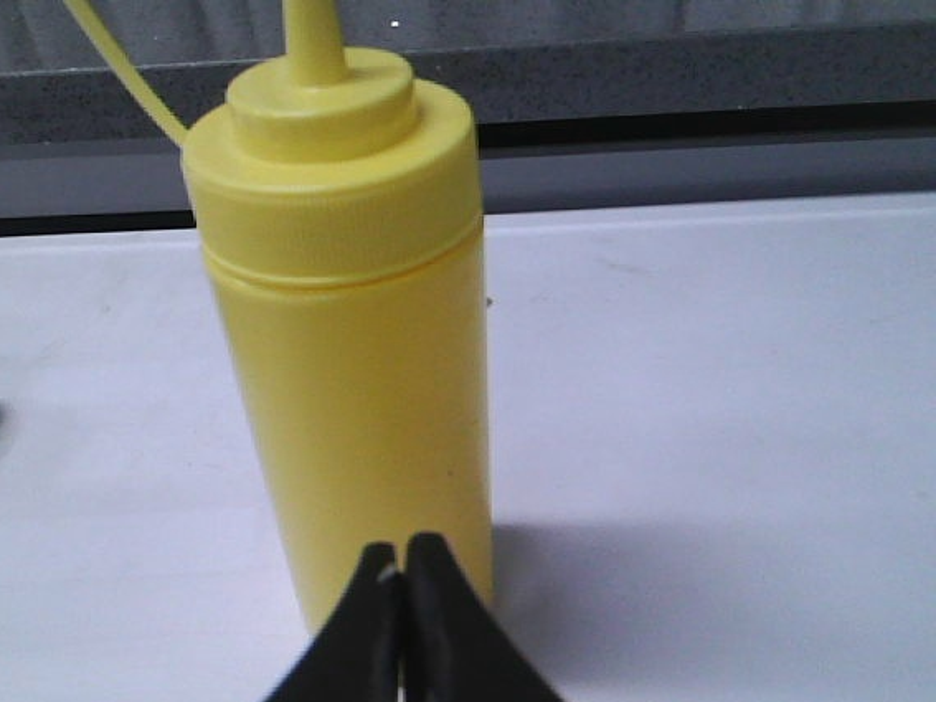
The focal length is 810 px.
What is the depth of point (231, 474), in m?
0.325
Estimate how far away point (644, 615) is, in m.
0.260
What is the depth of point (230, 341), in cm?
19.9
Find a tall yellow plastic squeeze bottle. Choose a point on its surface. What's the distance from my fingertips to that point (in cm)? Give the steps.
Where the fingertips would meet: pixel (423, 600), depth: about 11.7 cm
Tall yellow plastic squeeze bottle: pixel (332, 174), depth: about 15.8 cm
Forward = object depth - fingertip depth = 15.8 - 11.7 = 4.1 cm
Right of the fingertips: about -1.7 cm
Down from the fingertips: about -7.1 cm
Straight-line distance = sqrt(forward^2 + right^2 + down^2) = sqrt(4.1^2 + (-1.7)^2 + (-7.1)^2) = 8.4 cm
